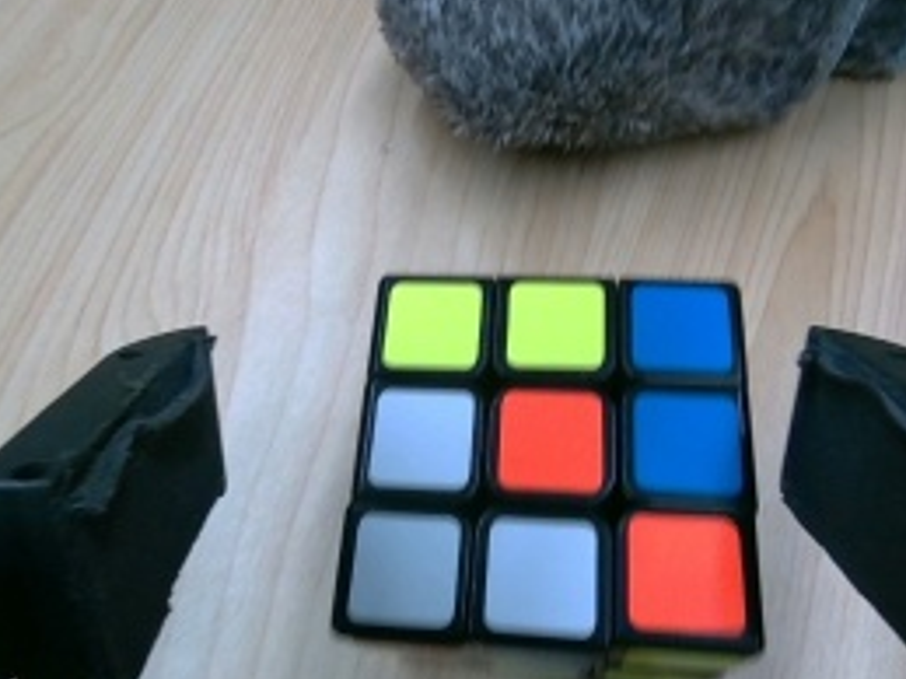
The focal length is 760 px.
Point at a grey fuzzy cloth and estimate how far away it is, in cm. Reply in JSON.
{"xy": [561, 61], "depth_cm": 16.9}
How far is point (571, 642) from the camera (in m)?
0.085
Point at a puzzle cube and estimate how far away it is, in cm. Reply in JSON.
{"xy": [550, 519], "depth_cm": 9.0}
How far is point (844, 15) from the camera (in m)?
0.174
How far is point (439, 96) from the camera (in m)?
0.186
